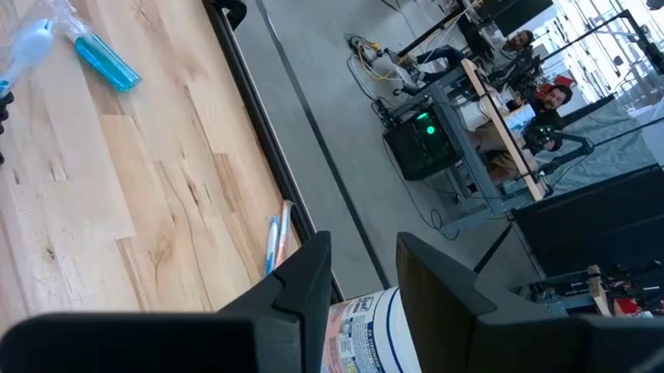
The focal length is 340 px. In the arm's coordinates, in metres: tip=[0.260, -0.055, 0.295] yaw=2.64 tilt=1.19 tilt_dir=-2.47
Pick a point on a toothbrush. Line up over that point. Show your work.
Toothbrush: at (31, 40)
Spot straight below the gripper: (90, 369)
Gap right in the picture ≈ -0.166 m
Gap up in the picture ≈ 0.253 m
Picture right, in the arm's axes = (cos(yaw), sin(yaw)) = (cos(2.64), sin(2.64)) = (-0.877, 0.481)
Picture up, in the arm's axes = (-sin(yaw), cos(yaw)) = (-0.481, -0.877)
Move = gap right · picture right + gap up · picture up = -0.166 · (-0.877, 0.481) + 0.253 · (-0.481, -0.877) = (0.024, -0.302) m
Goal = tip + move = (0.260, -0.055) + (0.024, -0.302) = (0.284, -0.357) m
Length of the move = √(0.024² + (-0.302)²) = 0.303 m
Lined up to begin with (within 0.02 m)? 0.303 ≥ 0.02, so no
